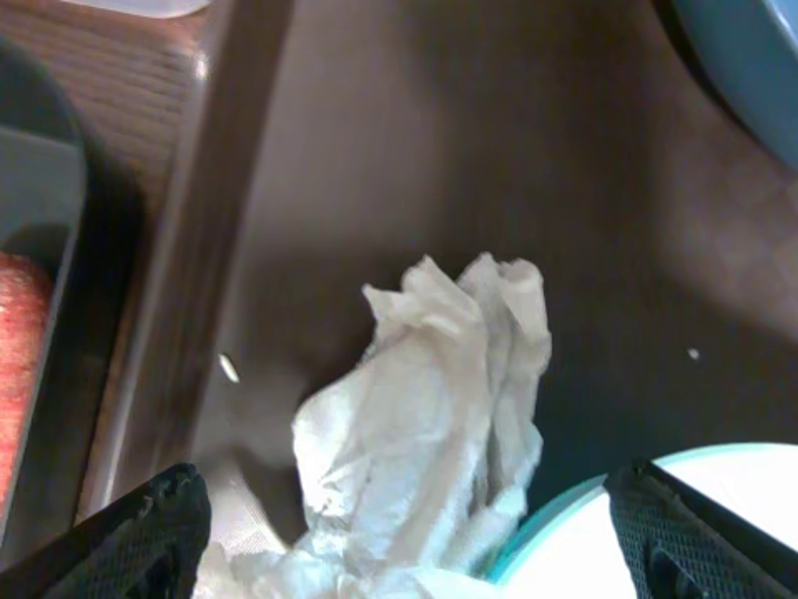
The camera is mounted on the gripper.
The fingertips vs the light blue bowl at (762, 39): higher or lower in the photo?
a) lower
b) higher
a
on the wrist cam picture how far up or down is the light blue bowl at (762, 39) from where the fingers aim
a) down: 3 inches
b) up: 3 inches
b
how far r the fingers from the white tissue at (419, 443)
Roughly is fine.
1 inch
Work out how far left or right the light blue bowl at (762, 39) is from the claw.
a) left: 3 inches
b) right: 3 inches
b
